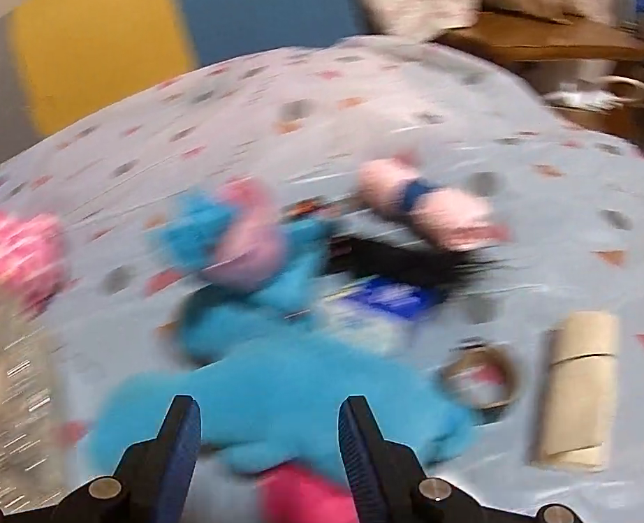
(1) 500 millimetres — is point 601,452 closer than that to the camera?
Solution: yes
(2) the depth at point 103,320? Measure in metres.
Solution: 0.349 metres from the camera.
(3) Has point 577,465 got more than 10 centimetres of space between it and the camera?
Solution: yes
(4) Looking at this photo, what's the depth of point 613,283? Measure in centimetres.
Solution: I'd estimate 29.9 centimetres.
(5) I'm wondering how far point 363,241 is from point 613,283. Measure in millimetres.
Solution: Close to 218 millimetres.
